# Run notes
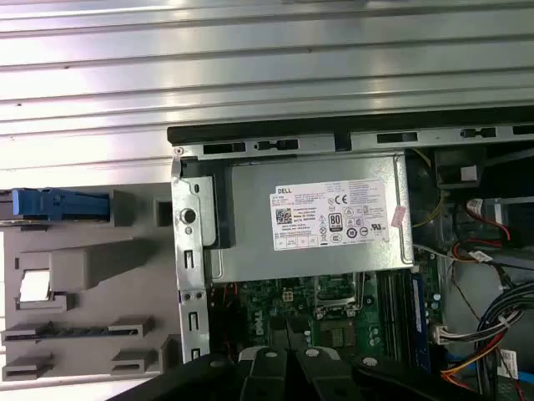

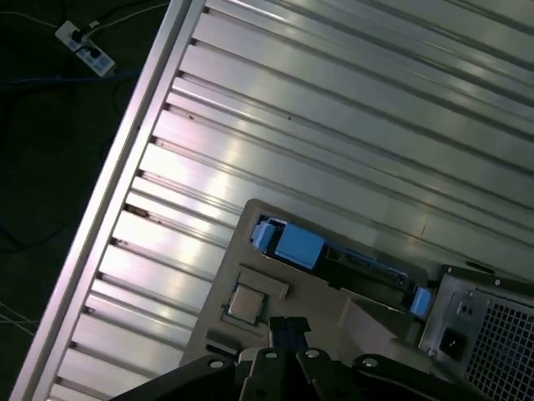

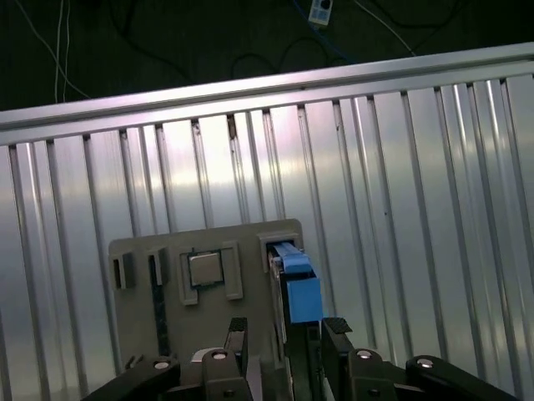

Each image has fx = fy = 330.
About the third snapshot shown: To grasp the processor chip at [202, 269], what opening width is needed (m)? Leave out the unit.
0.031
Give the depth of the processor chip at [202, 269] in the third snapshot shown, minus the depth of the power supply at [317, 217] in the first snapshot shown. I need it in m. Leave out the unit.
0.124
